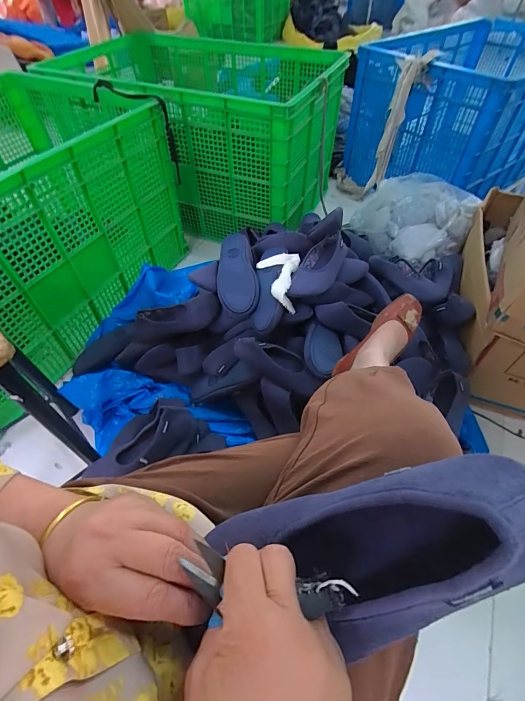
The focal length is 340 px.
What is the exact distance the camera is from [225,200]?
1.344m

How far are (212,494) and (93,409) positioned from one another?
0.650 m

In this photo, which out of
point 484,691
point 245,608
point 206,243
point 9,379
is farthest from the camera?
point 206,243

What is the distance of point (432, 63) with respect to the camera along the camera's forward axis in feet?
4.214

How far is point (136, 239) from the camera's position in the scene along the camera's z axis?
116.0 cm

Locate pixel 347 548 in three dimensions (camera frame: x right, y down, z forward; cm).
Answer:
(5.7, 13.3, 23.0)

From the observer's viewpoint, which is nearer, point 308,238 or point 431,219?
point 308,238

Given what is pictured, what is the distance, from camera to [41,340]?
96.2cm

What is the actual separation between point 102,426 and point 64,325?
0.342 metres

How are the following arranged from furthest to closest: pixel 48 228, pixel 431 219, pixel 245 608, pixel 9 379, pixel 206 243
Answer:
pixel 206 243 > pixel 431 219 > pixel 48 228 > pixel 9 379 > pixel 245 608

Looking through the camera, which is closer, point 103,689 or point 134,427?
point 103,689

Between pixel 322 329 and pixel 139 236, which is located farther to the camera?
pixel 139 236

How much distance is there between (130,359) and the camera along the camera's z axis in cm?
100.0

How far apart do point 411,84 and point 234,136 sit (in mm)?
806

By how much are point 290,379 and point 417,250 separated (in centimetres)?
76.6

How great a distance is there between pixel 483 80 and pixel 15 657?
6.015 feet

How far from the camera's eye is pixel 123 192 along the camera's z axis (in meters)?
1.044

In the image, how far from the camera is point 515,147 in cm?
155.2

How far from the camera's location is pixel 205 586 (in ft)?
0.675

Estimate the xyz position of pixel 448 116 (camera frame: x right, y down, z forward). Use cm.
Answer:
(76.3, -95.9, 139.6)

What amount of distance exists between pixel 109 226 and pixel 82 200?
123 mm

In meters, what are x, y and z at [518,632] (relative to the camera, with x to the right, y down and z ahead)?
(0.508, 0.560, 0.675)

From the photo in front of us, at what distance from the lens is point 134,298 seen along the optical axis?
1166 mm
